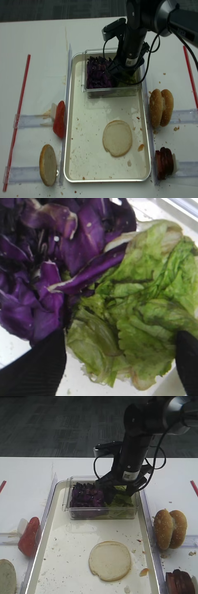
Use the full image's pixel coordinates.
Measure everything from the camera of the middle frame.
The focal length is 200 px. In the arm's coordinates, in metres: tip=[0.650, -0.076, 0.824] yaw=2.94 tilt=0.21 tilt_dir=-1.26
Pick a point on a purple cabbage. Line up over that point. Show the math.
Purple cabbage: at (34, 260)
Spot straight below the gripper: (121, 344)
Error right in the image ≈ -0.059 m
Error up in the image ≈ 0.049 m
Image right, in the arm's axes = (cos(yaw), sin(yaw)) = (cos(2.94), sin(2.94)) = (-0.980, 0.200)
Image up, in the arm's axes = (-sin(yaw), cos(yaw)) = (-0.200, -0.980)
Move = error right × image right + error up × image up = -0.059 × (-0.980, 0.200) + 0.049 × (-0.200, -0.980) = (0.048, -0.060) m
Target = tip + move = (0.650, -0.076) + (0.048, -0.060) = (0.698, -0.136) m
Distance to move = √(0.048² + (-0.060)²) = 0.077 m
Lined up to begin with (within 0.02 m)? 0.077 ≥ 0.02, so no
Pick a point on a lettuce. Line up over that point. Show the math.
Lettuce: at (153, 309)
Spot straight below the gripper: (121, 344)
Error right in the image ≈ 0.018 m
Error up in the image ≈ 0.024 m
Image right, in the arm's axes = (cos(yaw), sin(yaw)) = (cos(2.94), sin(2.94)) = (-0.980, 0.200)
Image up, in the arm's axes = (-sin(yaw), cos(yaw)) = (-0.200, -0.980)
Move = error right × image right + error up × image up = 0.018 × (-0.980, 0.200) + 0.024 × (-0.200, -0.980) = (-0.022, -0.020) m
Target = tip + move = (0.650, -0.076) + (-0.022, -0.020) = (0.628, -0.096) m
Distance to move = √((-0.022)² + (-0.020)²) = 0.030 m
Lined up to begin with (within 0.02 m)? 0.030 ≥ 0.02, so no
